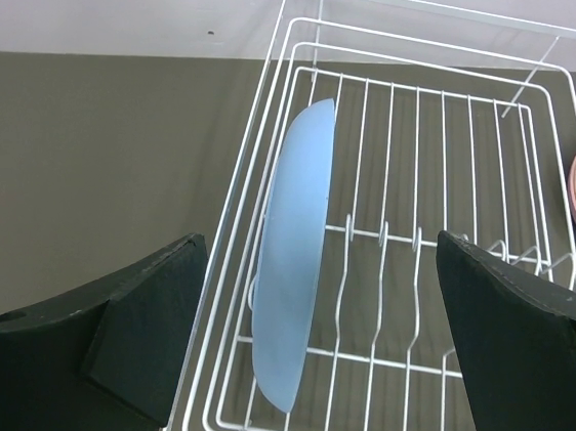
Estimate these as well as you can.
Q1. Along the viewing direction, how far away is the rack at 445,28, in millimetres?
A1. 455 millimetres

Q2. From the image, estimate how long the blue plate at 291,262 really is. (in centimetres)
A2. 16.6 centimetres

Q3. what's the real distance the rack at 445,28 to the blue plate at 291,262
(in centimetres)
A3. 38.2 centimetres

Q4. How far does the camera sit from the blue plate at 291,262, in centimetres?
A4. 18.6 centimetres

